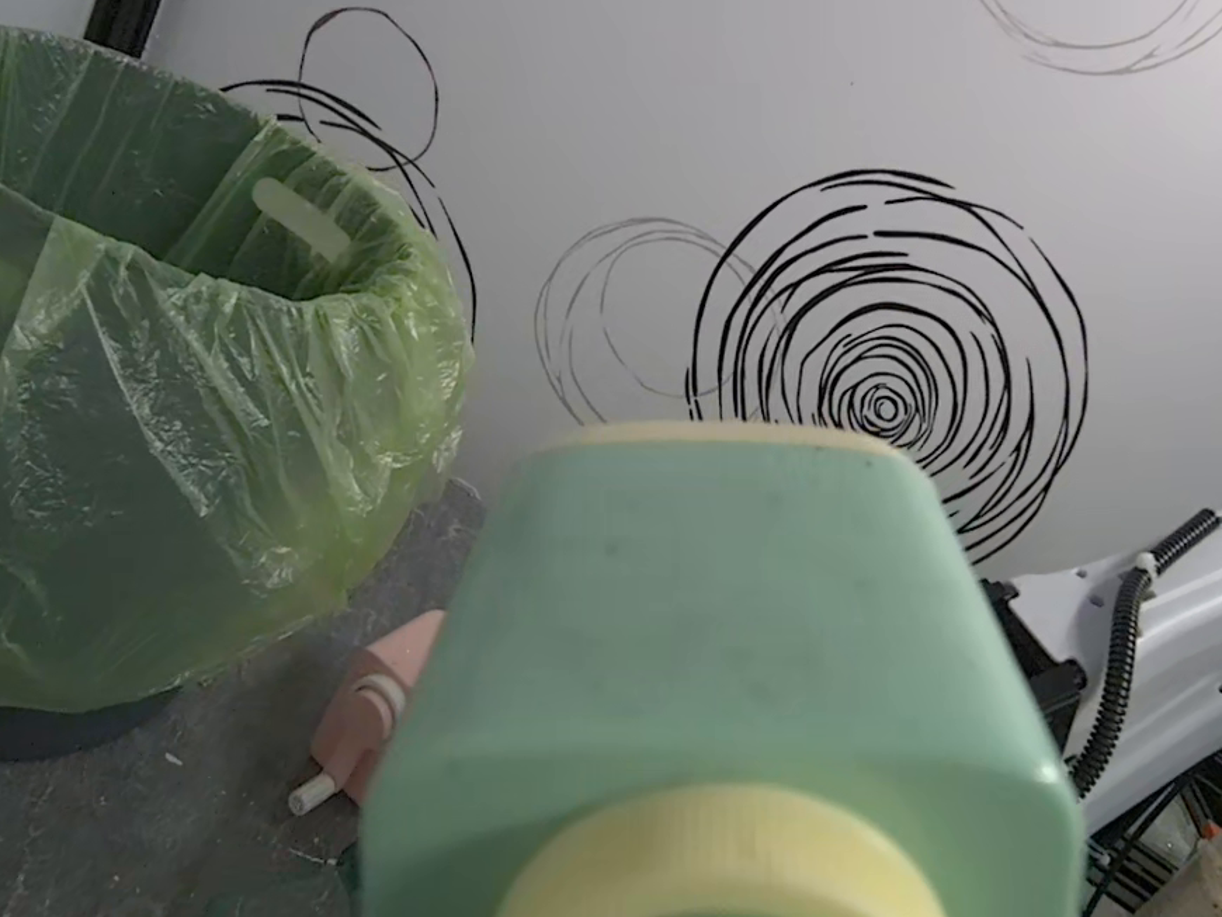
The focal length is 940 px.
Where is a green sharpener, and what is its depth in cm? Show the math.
Location: (726, 711)
Edge pixels: (361, 827), (1083, 827)
Size in pixels = 1083 − 361 = 722 px
True size ≈ 5.4 cm
Depth = focal length × true size ÷ size in pixels = 940 × 5.4 ÷ 722 = 7.0 cm
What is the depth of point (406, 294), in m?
0.390
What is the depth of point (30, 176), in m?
0.423
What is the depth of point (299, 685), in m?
0.530
